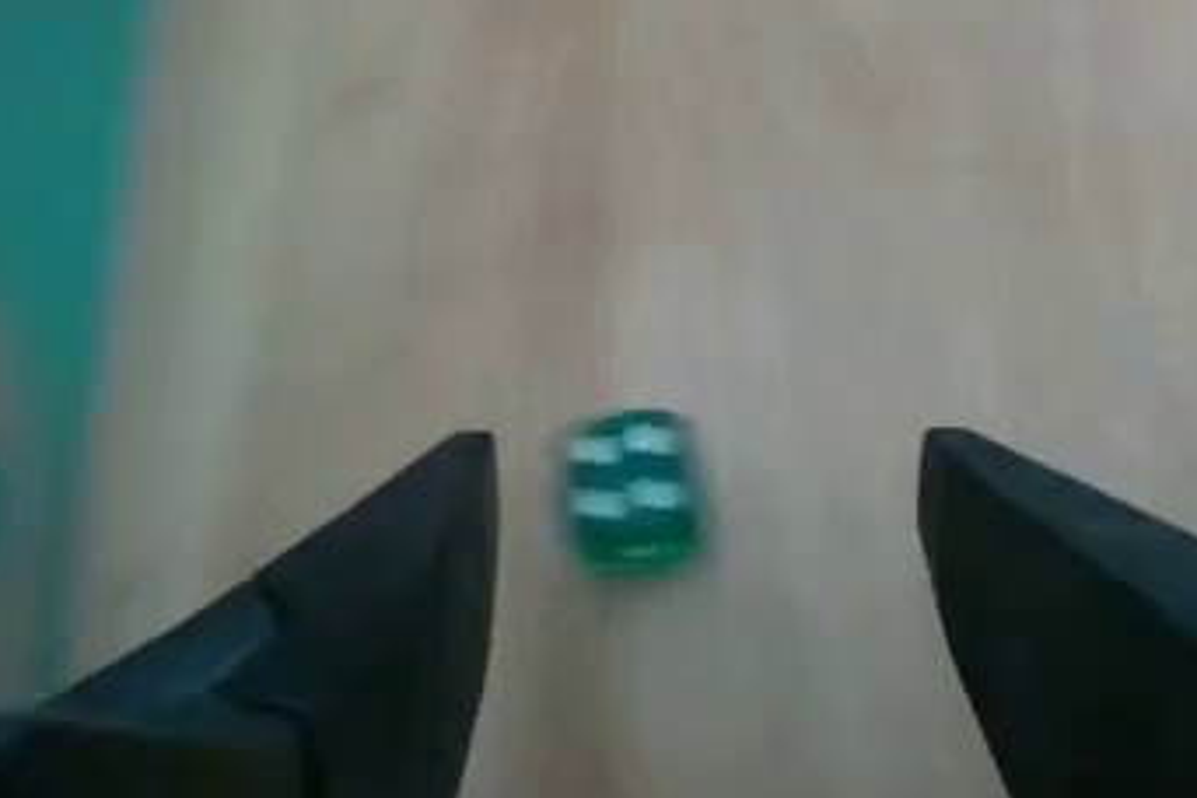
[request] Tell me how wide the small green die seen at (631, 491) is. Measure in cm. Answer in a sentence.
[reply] For the small green die seen at (631, 491), the width is 1.5 cm.
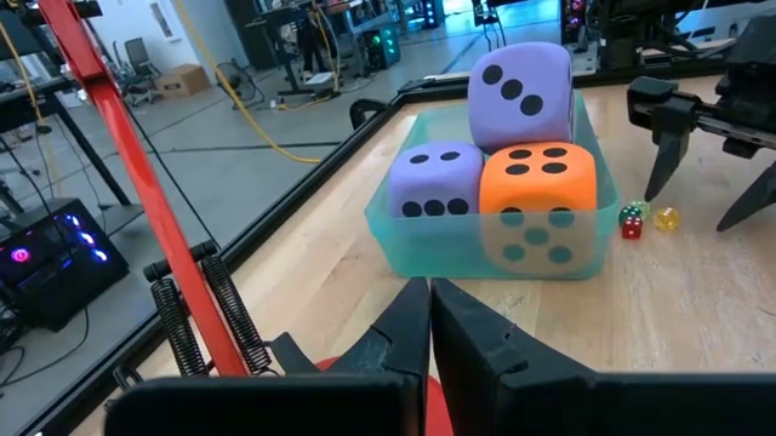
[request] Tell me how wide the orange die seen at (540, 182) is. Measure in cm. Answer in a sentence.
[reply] For the orange die seen at (540, 182), the width is 7.8 cm.
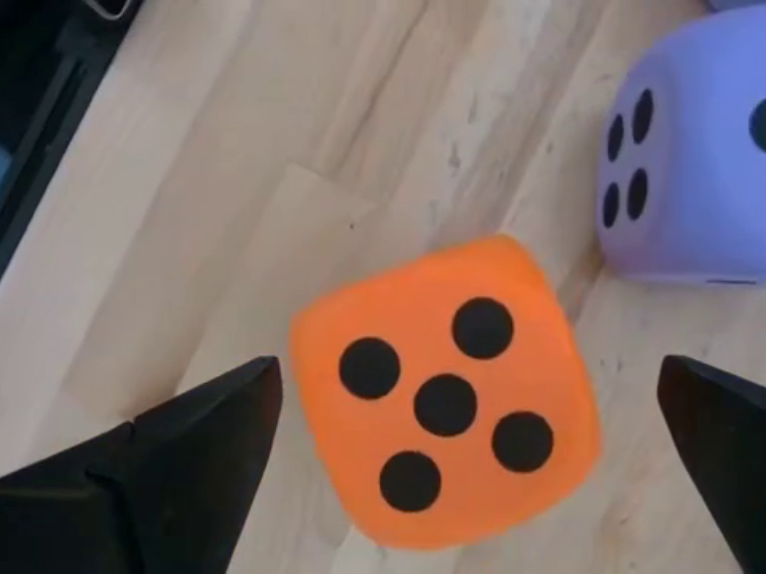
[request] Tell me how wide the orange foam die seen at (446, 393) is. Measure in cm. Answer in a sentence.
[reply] For the orange foam die seen at (446, 393), the width is 7.6 cm.
